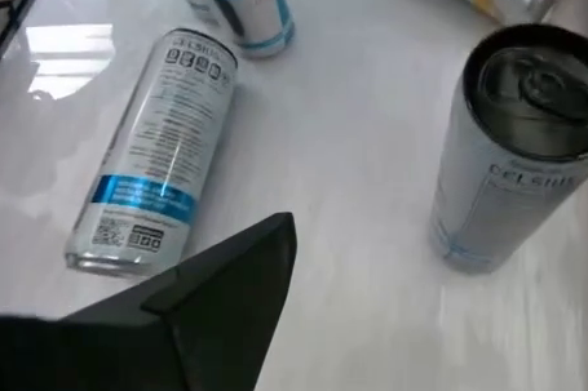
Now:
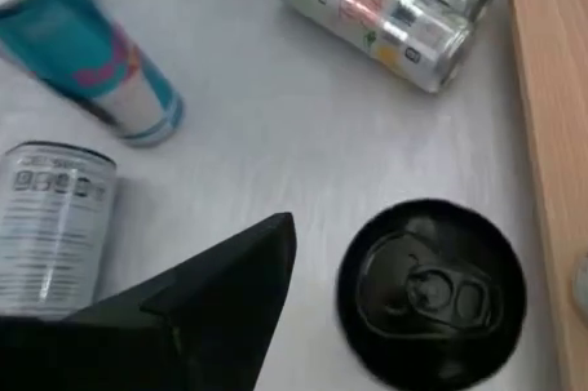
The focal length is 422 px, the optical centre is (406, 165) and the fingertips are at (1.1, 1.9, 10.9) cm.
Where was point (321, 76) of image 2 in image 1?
[416, 18]
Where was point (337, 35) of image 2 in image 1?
out of view
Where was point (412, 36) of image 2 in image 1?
out of view
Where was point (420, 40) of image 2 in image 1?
out of view
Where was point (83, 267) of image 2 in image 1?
[207, 137]
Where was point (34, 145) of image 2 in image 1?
[184, 31]
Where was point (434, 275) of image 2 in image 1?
[543, 79]
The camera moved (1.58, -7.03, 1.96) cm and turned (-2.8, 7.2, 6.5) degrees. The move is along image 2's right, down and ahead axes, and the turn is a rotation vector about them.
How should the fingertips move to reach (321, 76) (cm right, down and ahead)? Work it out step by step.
Same point in image 1: (416, 18)
Lens distortion: small
Without the rotation = (416, 18) rotated by (2.8, -7.2, -6.5) degrees = (344, -4)
Parallax in y = -4 - 76 = -80 px
Pixels from centre = -4 - 165 = -169 px
Depth = (focal length * move down - pixels from centre * move ahead) / parallax = (422 * (-7.03) - (-169) * 1.96) / (-80) = (-2966.66 - (-331.24)) / (-80) = -2635.42 / (-80) = 32.9 cm
Right of the camera = (x - centre x) * depth / focal length = (321 - 406) * 32.9 / 422 = -6.6 cm
Down from the camera = (y - centre y) * depth / focal length = (76 - 165) * 32.9 / 422 = -6.9 cm
From the fingertips = (right, down, depth) - fingertips = (-6.6, -6.9, 32.9) - (1.1, 1.9, 10.9) = (-7.7, -8.8, 22.0) cm
Would the fingertips close on that exact spot? no
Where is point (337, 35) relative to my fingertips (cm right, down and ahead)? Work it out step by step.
Same point in image 1: out of view, so can't triangulate
Estimated depth: about 31.1 cm
Right of the camera = (x - centre x) * depth / focal length = (337 - 406) * 31.1 / 422 = -5.1 cm
Down from the camera = (y - centre y) * depth / focal length = (35 - 165) * 31.1 / 422 = -9.6 cm
From the fingertips = (right, down, depth) - fingertips = (-5.1, -9.6, 31.1) - (1.1, 1.9, 10.9) = (-6.2, -11.5, 20.2) cm
Would the fingertips close on that exact spot? no
